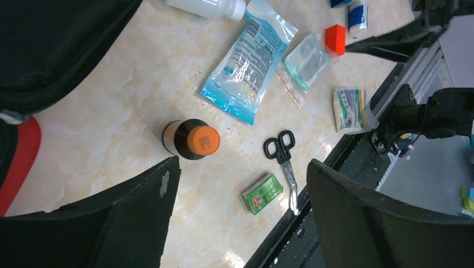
Looking at the image, is the orange cap at (203, 138) situated on the gripper's left or right? That's left.
Along the tool's pointing axis, how far past the tip is the packet at (236, 86)? Roughly 7.5 inches ahead of the tips.
how far do the fingers have to go forward to get to the green box at (265, 190) About 3.5 inches.
Would you need to slide right to line up with the green box at (265, 190)? Answer yes or no. Yes.
The orange cap at (203, 138) — how far ahead of the fingertips along the approach axis? Close to 2.5 inches.
